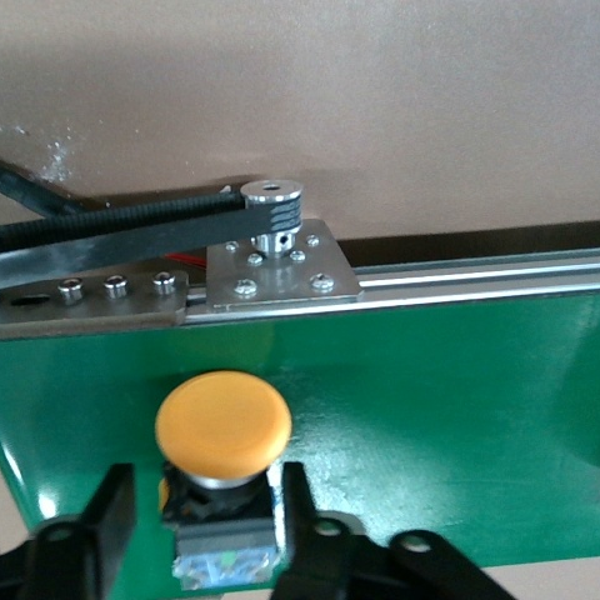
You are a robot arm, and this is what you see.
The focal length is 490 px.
[request] Picture this frame reflected across its vertical center line. On which side of the yellow-orange button near (x=224, y=431), left or right, does the dark-green belt near (x=435, y=374) land?
[reply] left
[request] Trading the positions of the dark-green belt near (x=435, y=374) and the yellow-orange button near (x=224, y=431), which of them, the dark-green belt near (x=435, y=374) or the yellow-orange button near (x=224, y=431), moves to the right?
[reply] the yellow-orange button
